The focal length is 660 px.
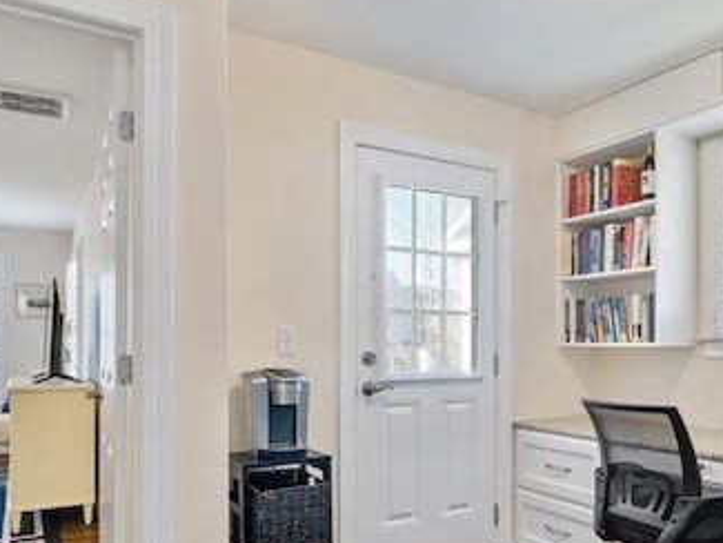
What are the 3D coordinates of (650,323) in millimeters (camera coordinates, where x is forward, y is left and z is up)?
(2962, -1357, -247)

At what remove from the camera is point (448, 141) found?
3233 mm

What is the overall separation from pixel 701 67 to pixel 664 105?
22 cm

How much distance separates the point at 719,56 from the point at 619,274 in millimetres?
1017

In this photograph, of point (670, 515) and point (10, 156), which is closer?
point (670, 515)

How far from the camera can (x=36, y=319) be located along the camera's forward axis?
7251 mm

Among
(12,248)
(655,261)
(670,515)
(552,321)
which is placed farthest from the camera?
(12,248)

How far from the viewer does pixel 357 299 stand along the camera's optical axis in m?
2.92

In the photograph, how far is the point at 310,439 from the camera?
2.76 meters

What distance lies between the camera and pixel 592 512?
8.86 feet

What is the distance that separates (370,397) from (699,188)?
1848 mm

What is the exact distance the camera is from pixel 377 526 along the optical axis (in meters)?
2.87

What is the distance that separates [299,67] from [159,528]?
1926 millimetres

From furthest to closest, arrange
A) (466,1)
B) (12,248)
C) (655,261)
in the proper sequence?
(12,248) > (655,261) > (466,1)

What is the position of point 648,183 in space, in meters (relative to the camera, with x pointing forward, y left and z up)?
(3.03, -1.35, 0.41)

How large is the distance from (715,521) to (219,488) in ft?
5.59

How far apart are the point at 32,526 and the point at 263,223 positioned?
275cm

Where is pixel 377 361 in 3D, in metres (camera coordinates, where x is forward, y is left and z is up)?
(2.95, -0.08, -0.41)

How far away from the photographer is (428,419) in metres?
3.05

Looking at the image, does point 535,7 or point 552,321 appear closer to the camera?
point 535,7

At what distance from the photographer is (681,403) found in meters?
3.03

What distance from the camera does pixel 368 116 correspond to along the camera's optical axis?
120 inches

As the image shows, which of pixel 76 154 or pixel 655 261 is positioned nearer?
pixel 655 261
